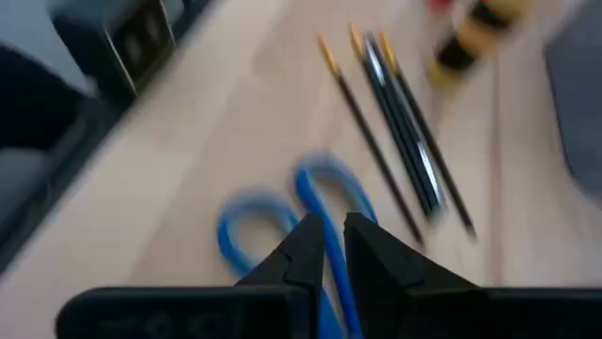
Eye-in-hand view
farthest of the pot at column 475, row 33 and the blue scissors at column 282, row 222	The pot.
